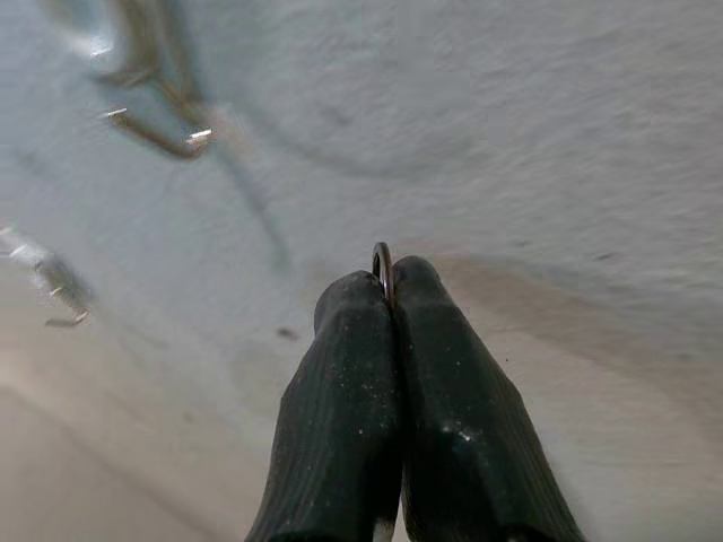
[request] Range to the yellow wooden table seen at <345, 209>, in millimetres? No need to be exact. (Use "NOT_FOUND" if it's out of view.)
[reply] NOT_FOUND
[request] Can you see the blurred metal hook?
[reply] Yes
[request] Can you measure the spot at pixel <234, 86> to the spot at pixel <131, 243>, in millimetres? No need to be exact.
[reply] 115mm
